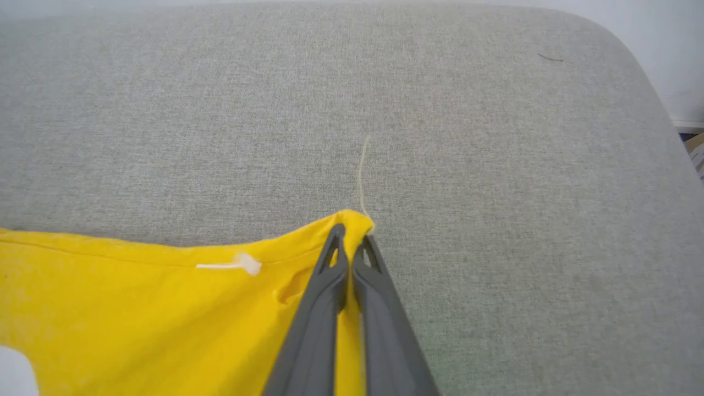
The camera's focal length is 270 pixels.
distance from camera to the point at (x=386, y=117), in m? 0.178
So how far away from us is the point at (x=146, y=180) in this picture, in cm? 15.5
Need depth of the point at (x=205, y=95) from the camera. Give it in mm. 181
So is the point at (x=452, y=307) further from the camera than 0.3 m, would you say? no
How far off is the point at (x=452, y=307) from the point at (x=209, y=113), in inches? 7.3
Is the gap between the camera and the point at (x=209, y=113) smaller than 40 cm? yes
